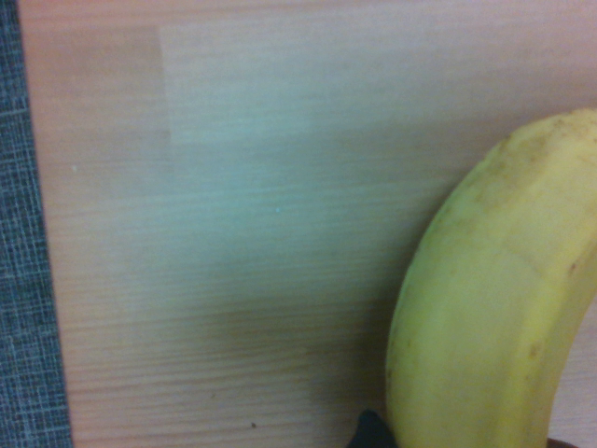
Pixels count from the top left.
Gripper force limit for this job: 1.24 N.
Can you estimate how far the spot at pixel [290, 302] is from the banana at pixel [485, 309], in millimetres? -> About 55 mm apart.
Distance of the spot at pixel [99, 212] from the lens, in millimetres? -> Around 148 mm.
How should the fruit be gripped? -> Gently, around the middle, to avoid bruising
Not the pixel distance, the real one: how far is the spot at pixel [99, 212] from the spot at pixel [391, 182], in millimetres? -> ~76 mm
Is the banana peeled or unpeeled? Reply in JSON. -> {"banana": "unpeeled"}
The banana at pixel [485, 309] further away than the spot at pixel [383, 221]? Return a boolean. -> false
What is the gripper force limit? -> 1.24 N
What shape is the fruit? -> Long and curved
